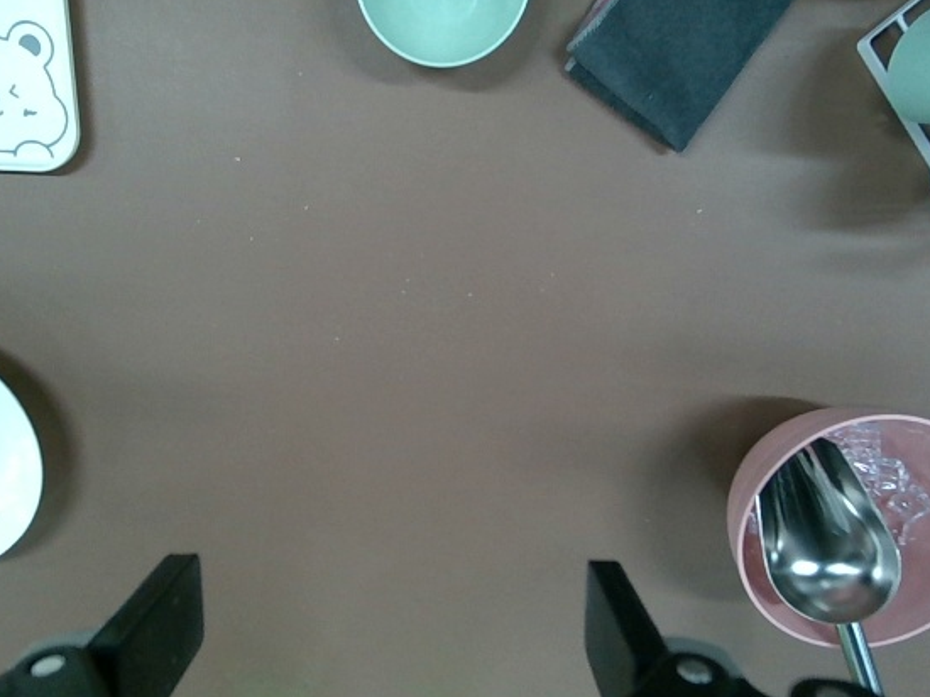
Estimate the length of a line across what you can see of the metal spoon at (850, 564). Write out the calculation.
Real size ≈ 9.6 cm
Edge pixels: (788, 603), (893, 539)
Apparent size = √((893 − 788)² + (603 − 539)²) = 123 px
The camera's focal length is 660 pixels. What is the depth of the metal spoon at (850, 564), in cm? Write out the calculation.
Depth = focal length × real size / apparent size = 660 × 9.6 / 123 = 51.5 cm
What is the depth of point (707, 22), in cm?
47.9
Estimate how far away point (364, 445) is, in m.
0.583
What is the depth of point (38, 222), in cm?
53.6
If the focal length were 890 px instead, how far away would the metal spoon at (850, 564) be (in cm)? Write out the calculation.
Depth = focal length × real size / apparent size = 890 × 9.6 / 123 = 69.5 cm
